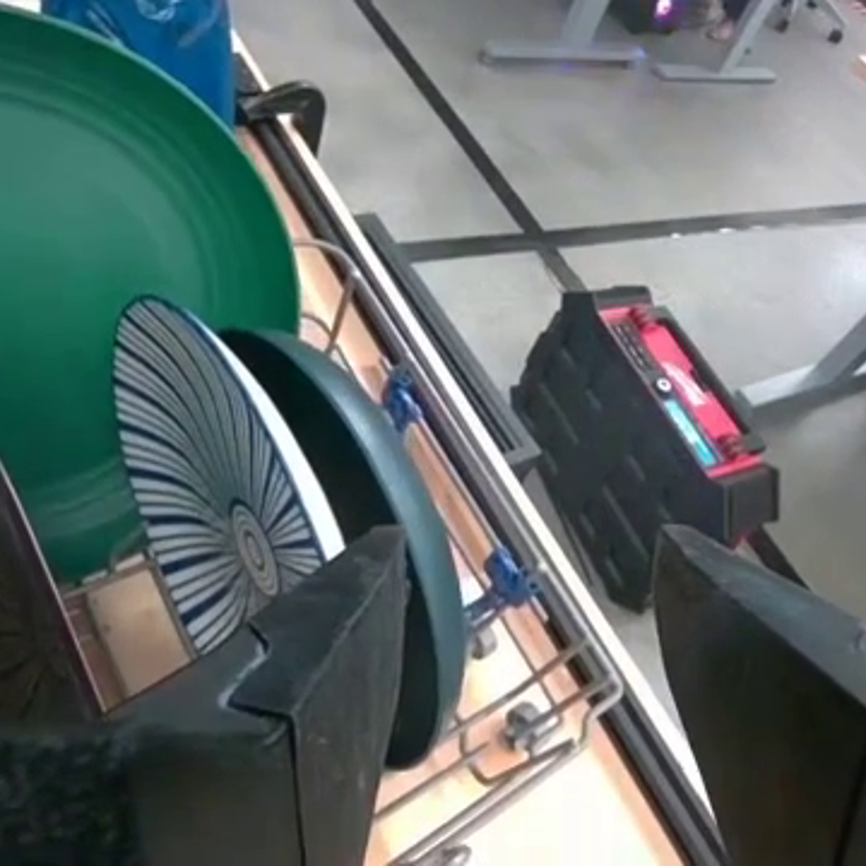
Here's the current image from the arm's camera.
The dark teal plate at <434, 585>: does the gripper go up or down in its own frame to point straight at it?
down
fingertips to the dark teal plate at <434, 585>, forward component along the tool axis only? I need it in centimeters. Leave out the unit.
10.7
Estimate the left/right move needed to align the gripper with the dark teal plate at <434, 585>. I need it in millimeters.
25 to the left
